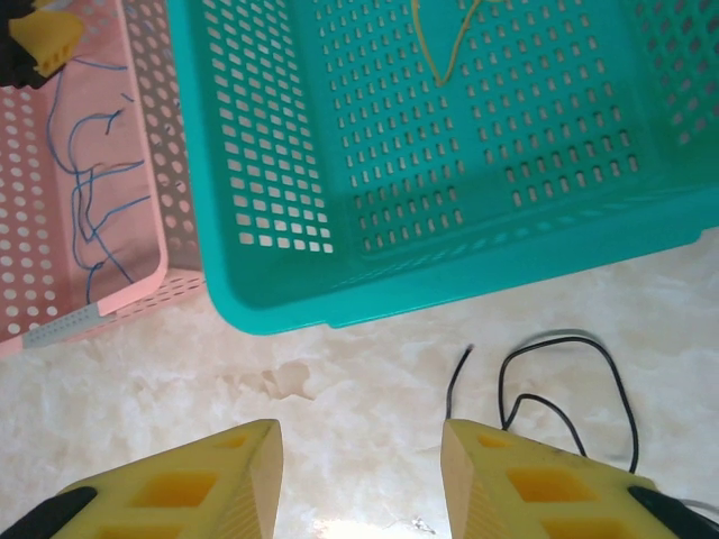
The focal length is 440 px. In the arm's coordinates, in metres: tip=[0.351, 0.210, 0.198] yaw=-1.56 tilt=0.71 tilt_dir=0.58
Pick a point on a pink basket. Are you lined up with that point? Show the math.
Pink basket: at (36, 235)
Where the gripper would land if it went straight down: (491, 369)
Offset right in the picture ≈ -0.393 m
Offset up in the picture ≈ 0.112 m
Picture right, in the arm's axes = (cos(yaw), sin(yaw)) = (cos(-1.56), sin(-1.56)) = (0.011, -1.000)
Picture up, in the arm's axes = (-sin(yaw), cos(yaw)) = (1.000, 0.011)
Move = offset right · picture right + offset up · picture up = -0.393 · (0.011, -1.000) + 0.112 · (1.000, 0.011) = (0.108, 0.394) m
Target = tip + move = (0.351, 0.210) + (0.108, 0.394) = (0.459, 0.604) m
Length of the move = √(0.108² + 0.394²) = 0.409 m
Lined up (within 0.02 m)? 0.409 ≥ 0.02, so no
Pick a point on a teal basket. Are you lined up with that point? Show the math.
Teal basket: at (363, 191)
Where the gripper would land if it went straight down: (491, 369)
Offset right in the picture ≈ -0.079 m
Offset up in the picture ≈ 0.118 m
Picture right, in the arm's axes = (cos(yaw), sin(yaw)) = (cos(-1.56), sin(-1.56)) = (0.011, -1.000)
Picture up, in the arm's axes = (-sin(yaw), cos(yaw)) = (1.000, 0.011)
Move = offset right · picture right + offset up · picture up = -0.079 · (0.011, -1.000) + 0.118 · (1.000, 0.011) = (0.117, 0.080) m
Target = tip + move = (0.351, 0.210) + (0.117, 0.080) = (0.468, 0.290) m
Length of the move = √(0.117² + 0.080²) = 0.142 m
Lined up (within 0.02 m)? 0.142 ≥ 0.02, so no
